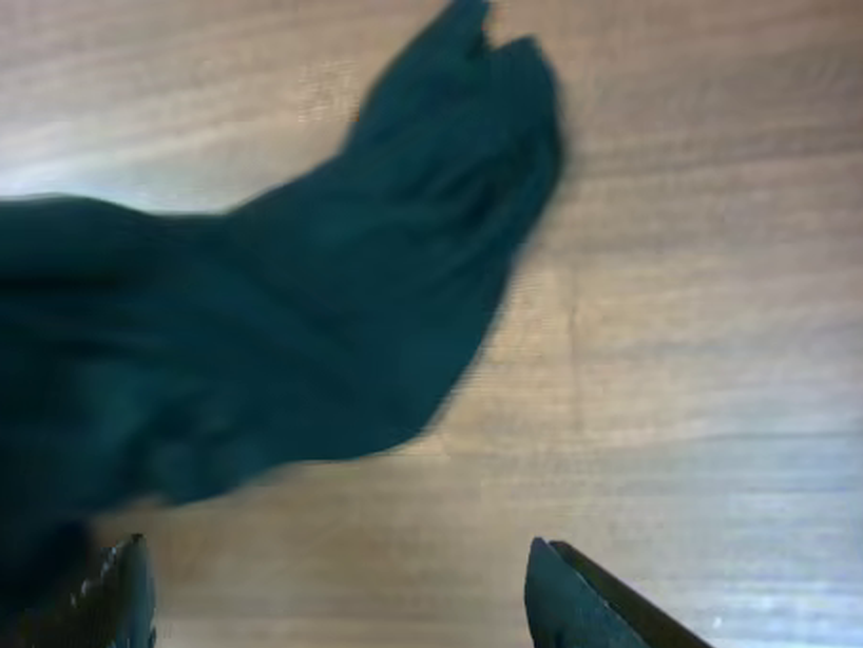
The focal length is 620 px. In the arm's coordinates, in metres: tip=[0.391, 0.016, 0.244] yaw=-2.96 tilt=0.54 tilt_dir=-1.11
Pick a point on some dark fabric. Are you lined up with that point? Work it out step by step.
Dark fabric: pixel (37, 360)
Where the gripper would land: (431, 441)
Error right in the picture ≈ -0.231 m
Error up in the picture ≈ 0.045 m
Picture right, in the arm's axes = (cos(yaw), sin(yaw)) = (cos(-2.96), sin(-2.96)) = (-0.984, -0.181)
Picture up, in the arm's axes = (-sin(yaw), cos(yaw)) = (0.181, -0.984)
Move = error right * picture right + error up * picture up = -0.231 * (-0.984, -0.181) + 0.045 * (0.181, -0.984) = (0.235, -0.002) m
Target = tip + move = (0.391, 0.016) + (0.235, -0.002) = (0.626, 0.014) m
Length of the move = sqrt(0.235^2 + (-0.002)^2) = 0.235 m
Lined up (within 0.02 m)? 0.235 >= 0.02, so no
